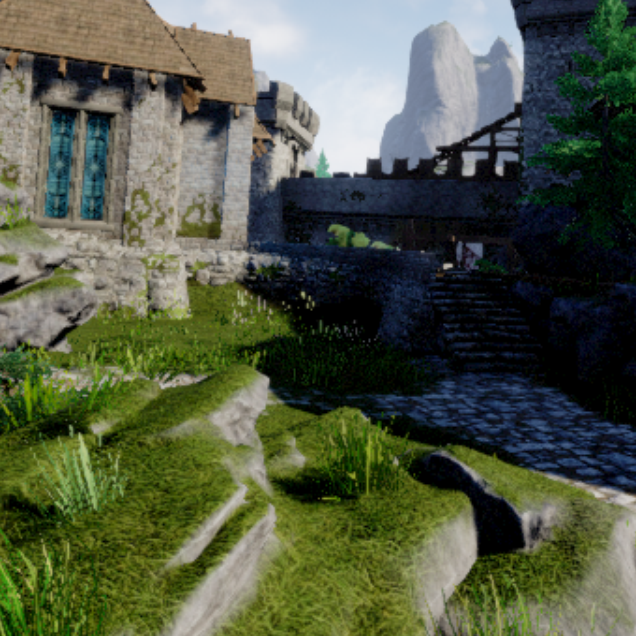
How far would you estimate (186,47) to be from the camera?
74.3 ft

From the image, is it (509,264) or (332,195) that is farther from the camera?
(332,195)

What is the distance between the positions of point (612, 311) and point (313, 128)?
143 feet

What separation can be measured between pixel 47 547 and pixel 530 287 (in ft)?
47.5

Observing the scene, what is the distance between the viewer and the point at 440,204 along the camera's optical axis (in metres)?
40.8

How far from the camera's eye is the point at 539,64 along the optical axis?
35.3 meters

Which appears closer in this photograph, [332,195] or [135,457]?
[135,457]

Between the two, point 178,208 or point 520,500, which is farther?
point 178,208

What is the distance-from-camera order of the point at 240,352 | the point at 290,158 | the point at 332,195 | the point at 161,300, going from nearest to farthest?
the point at 240,352
the point at 161,300
the point at 332,195
the point at 290,158

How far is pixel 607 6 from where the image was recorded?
1707 cm

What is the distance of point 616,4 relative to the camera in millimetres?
16897

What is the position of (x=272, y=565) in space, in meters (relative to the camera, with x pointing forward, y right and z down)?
(4.87, -0.32, 1.78)

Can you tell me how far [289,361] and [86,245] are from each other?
28.5ft

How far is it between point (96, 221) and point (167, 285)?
9.76ft

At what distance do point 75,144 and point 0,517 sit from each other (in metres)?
16.0

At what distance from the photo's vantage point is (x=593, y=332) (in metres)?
12.8

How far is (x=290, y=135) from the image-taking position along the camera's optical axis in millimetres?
45542

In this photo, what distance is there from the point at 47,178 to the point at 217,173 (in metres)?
6.38

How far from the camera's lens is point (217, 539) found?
458cm

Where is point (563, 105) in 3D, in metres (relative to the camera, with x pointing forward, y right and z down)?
(34.99, 15.50, -13.36)

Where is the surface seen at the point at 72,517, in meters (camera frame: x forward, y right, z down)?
(4.95, -1.82, 1.43)

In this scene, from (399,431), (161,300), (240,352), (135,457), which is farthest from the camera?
(161,300)

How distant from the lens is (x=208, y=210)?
23.0m
